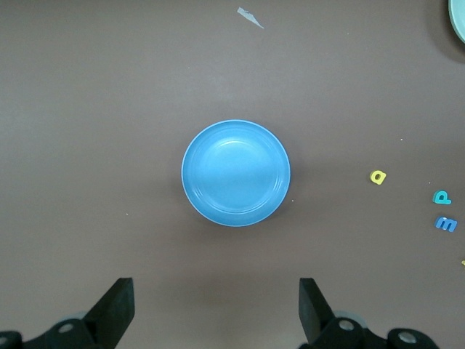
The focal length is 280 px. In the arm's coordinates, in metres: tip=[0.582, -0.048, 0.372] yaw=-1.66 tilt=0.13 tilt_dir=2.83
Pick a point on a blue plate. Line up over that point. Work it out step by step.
Blue plate: pixel (236, 169)
Where the gripper would land: (234, 167)
Offset right in the image: about 0.002 m
Offset up in the image: about -0.003 m
Image right, in the arm's axes = (cos(yaw), sin(yaw)) = (cos(-1.66), sin(-1.66)) = (-0.089, -0.996)
Image up, in the arm's axes = (-sin(yaw), cos(yaw)) = (0.996, -0.089)
Move = offset right * image right + offset up * image up = 0.002 * (-0.089, -0.996) + (-0.003) * (0.996, -0.089) = (-0.003, -0.002) m
Target = tip + move = (0.582, -0.048) + (-0.003, -0.002) = (0.579, -0.050) m
Length of the move = sqrt((-0.003)^2 + (-0.002)^2) = 0.004 m
Lined up to begin with (within 0.02 m)? 0.004 < 0.02, so yes
